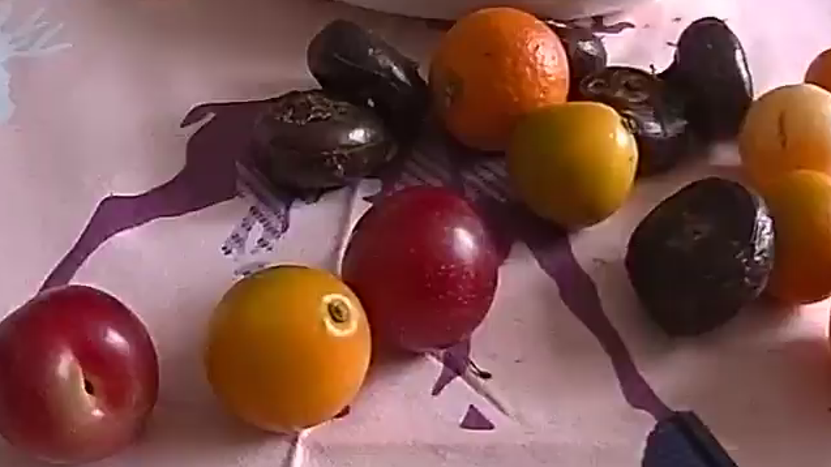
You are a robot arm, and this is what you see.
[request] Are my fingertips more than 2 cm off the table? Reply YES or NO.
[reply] YES.
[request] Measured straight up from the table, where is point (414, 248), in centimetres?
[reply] Around 2.8 cm.
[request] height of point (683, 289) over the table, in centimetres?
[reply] Around 1.5 cm.
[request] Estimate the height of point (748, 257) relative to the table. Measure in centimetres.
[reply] Around 2.5 cm.
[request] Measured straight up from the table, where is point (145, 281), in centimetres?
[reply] Around 0.0 cm.
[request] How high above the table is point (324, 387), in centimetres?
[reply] Around 1.8 cm.
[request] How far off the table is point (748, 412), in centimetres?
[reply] Around 0.0 cm.
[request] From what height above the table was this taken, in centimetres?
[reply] Around 15.7 cm.
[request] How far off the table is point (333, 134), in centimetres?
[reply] Around 1.8 cm.
